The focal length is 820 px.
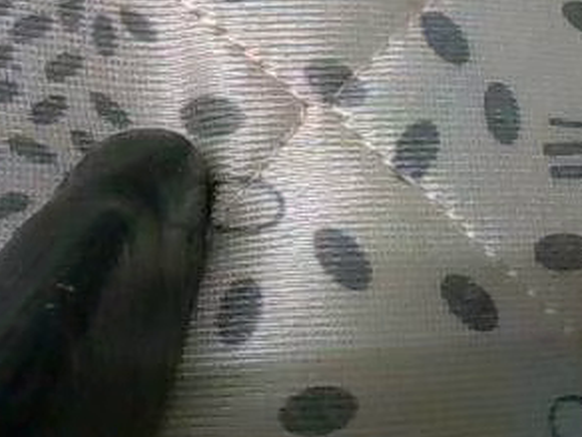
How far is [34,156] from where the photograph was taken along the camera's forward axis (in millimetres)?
101

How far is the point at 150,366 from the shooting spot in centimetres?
8.5

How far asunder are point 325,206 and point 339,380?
0.068ft

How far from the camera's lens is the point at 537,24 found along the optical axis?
110mm

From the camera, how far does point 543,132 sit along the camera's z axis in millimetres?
106

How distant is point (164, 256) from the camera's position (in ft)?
0.282

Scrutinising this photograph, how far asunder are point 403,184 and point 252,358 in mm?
28

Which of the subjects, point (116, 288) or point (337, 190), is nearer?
point (116, 288)

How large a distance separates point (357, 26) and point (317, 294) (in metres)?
0.036

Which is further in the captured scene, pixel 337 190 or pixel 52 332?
pixel 337 190

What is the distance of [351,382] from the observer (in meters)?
0.093

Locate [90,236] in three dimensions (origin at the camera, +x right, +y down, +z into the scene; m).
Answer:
(-0.017, 0.001, 0.075)

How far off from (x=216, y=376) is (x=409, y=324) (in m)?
0.023

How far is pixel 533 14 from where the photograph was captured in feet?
0.364

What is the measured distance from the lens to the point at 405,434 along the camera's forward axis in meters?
0.093

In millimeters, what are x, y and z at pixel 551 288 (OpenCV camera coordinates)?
(33, 9, 100)

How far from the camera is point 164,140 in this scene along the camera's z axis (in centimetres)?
9.4

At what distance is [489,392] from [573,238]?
23 millimetres

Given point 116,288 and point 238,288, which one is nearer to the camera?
point 116,288

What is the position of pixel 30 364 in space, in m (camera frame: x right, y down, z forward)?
(-0.019, 0.011, 0.065)
